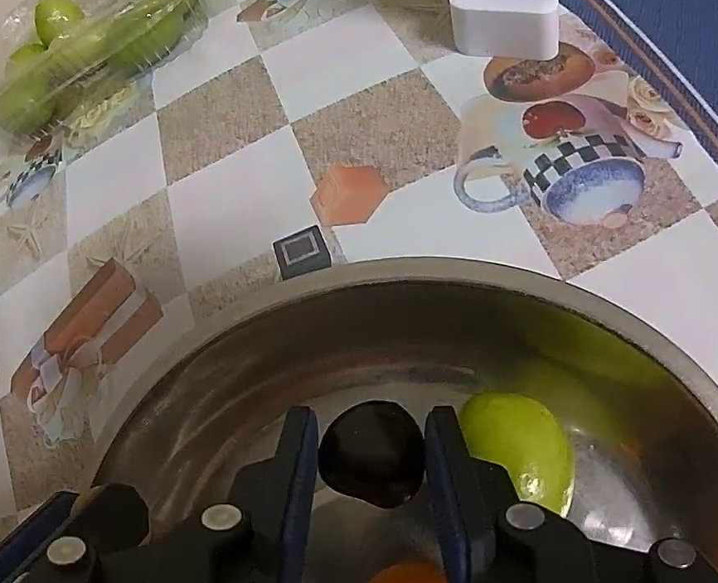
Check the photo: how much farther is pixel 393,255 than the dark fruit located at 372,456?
63 mm.
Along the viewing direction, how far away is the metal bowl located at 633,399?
128 mm.
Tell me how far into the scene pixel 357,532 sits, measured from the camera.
152 mm.
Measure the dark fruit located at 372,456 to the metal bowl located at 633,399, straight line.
76 mm.
